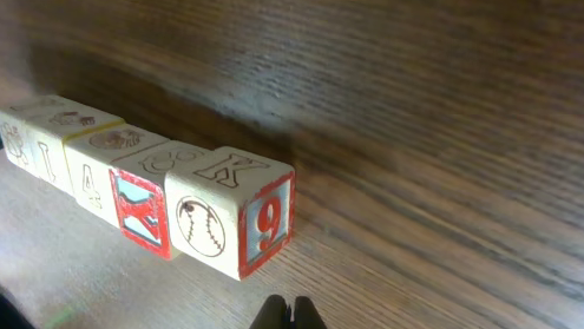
So how far away from us is pixel 549,178 in this picture in cm? Format: JSON
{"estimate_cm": 8.7}
Is it the case that pixel 583,131 is closer to the camera than pixel 356,56? Format: JSON
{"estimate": true}
I need to know: is pixel 441,221 nearer the camera than pixel 92,327 is? Format: JSON
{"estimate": true}
How far is pixel 397,120 from pixel 549,178 in cm? Format: JSON
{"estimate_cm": 3.7}
distance camera pixel 397,120
[cm] Format: JSON
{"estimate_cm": 10.2}
Say the depth of pixel 433,116. [cm] Format: JSON
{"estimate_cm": 9.7}
